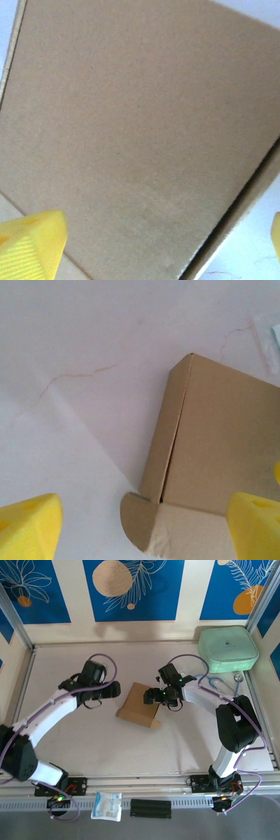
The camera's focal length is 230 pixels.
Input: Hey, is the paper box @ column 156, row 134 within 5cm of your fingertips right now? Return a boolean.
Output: True
